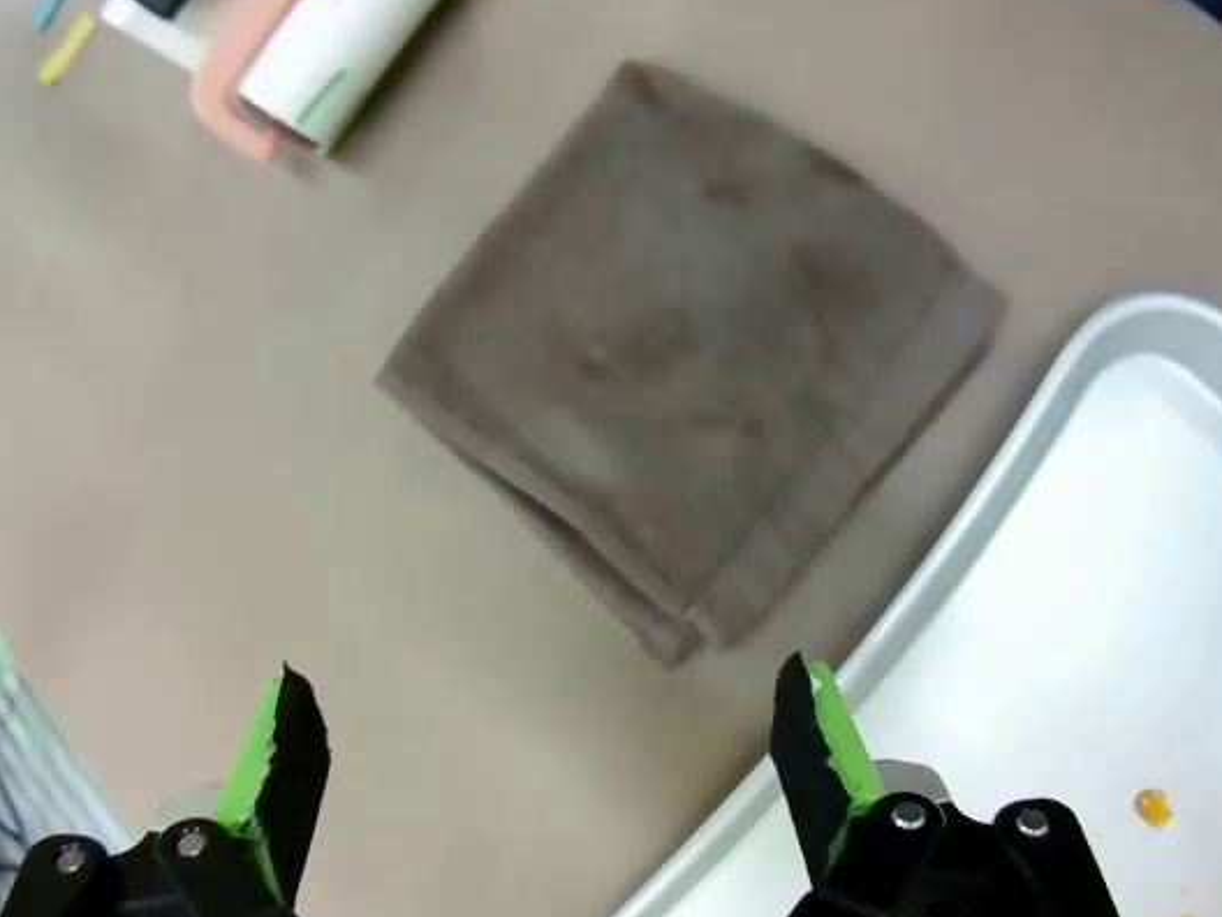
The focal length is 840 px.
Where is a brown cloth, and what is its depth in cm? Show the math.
Pixel: (700, 408)
Edges: (549, 518), (842, 162)
Apparent size = sqrt((842 - 549)^2 + (518 - 162)^2) = 461 px
Real size: about 16.8 cm
Distance from the camera = focal length * real size / apparent size = 840 * 16.8 / 461 = 30.6 cm
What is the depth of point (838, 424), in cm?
26.0
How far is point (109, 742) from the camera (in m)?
0.440
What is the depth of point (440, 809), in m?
0.337
